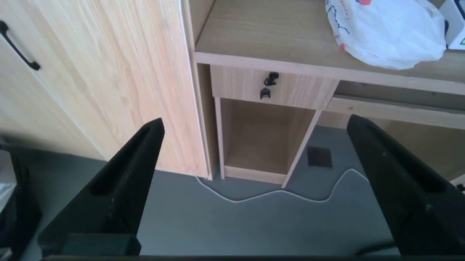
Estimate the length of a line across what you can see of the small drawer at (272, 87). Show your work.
Real span ≈ 29.2 cm
Endpoints: (212, 81), (332, 94)
Apparent span = √((332 - 212)² + (94 - 81)²) = 121 px
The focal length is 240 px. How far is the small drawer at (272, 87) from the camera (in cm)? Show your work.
Distance = focal length × real span / apparent span = 240 × 29.2 / 121 = 57.9 cm
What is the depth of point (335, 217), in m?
1.060
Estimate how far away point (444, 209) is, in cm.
7.5
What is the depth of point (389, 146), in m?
0.105
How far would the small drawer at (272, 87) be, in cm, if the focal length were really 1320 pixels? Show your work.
Distance = focal length × real span / apparent span = 1320 × 29.2 / 121 = 318.5 cm
